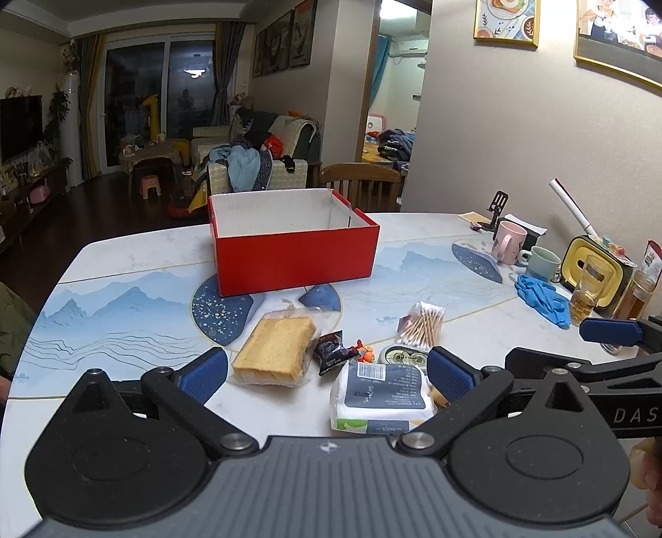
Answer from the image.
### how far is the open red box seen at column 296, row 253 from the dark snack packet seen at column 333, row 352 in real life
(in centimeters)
18.6 cm

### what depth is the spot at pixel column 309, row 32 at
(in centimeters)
200.5 cm

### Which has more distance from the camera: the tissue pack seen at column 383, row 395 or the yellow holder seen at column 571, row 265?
the yellow holder

